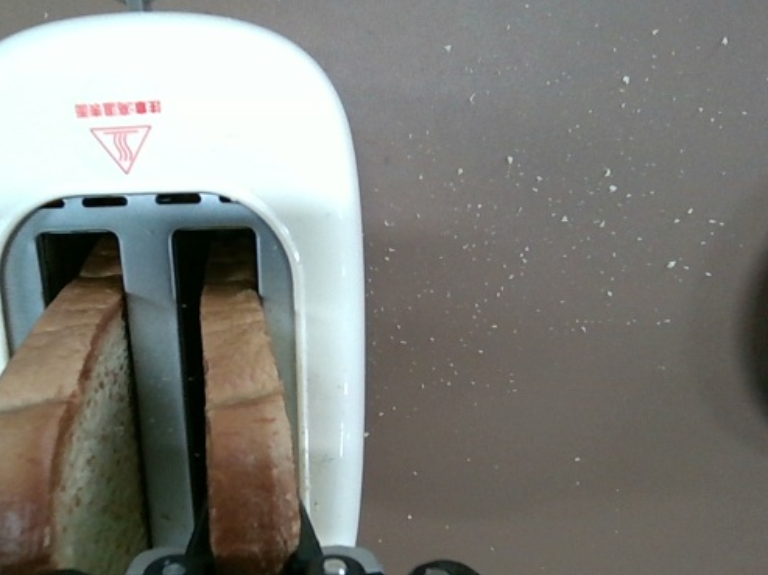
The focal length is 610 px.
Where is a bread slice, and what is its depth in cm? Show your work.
Position in the image: (253, 494)
Opposite edges: (207, 452), (291, 447)
Span in the image = sqrt((291 - 207)^2 + (452 - 447)^2) = 84 px
Real span ≈ 1.7 cm
Depth = focal length * real span / span in the image = 610 * 1.7 / 84 = 12.3 cm
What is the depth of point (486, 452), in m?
0.369
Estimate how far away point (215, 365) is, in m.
0.145
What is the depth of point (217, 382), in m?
0.139
